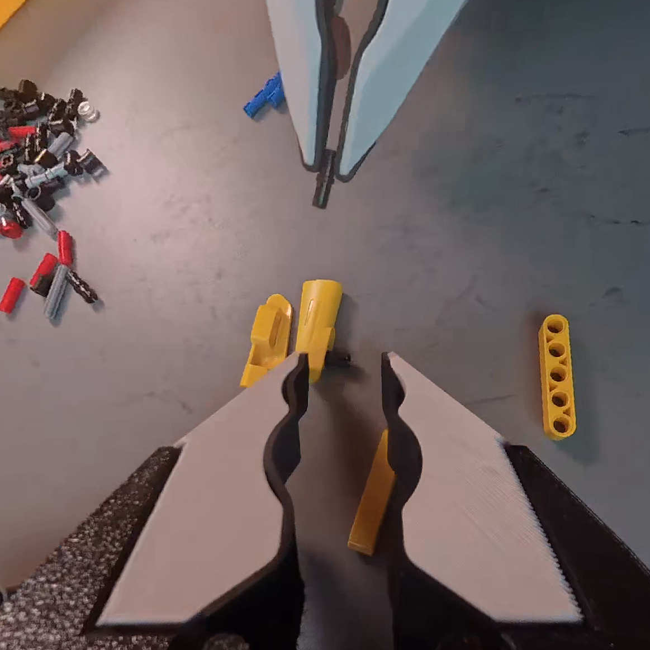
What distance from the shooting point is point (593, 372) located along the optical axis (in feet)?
0.458

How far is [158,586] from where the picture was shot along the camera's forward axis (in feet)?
0.208

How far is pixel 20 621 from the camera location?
0.059 m

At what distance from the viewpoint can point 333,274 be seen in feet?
0.584

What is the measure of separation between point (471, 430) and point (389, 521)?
58mm

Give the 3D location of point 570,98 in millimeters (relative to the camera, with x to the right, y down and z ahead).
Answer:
(94, -83, 183)

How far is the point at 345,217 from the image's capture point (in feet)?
0.613

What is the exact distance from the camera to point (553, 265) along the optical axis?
158mm

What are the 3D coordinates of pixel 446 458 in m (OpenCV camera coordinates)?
(0.025, 0.028, 0.088)

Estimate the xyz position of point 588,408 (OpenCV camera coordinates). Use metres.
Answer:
(0.084, 0.027, 0.135)

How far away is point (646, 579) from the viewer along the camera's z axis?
0.060m

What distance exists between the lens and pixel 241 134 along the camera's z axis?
0.712ft

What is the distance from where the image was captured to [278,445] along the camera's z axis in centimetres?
9.7
